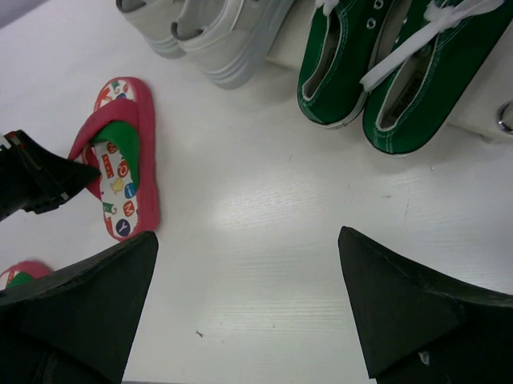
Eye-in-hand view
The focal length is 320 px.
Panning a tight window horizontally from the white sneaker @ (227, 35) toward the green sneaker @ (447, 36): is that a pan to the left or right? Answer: Right.
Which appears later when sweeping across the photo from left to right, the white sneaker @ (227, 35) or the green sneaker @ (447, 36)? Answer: The green sneaker.
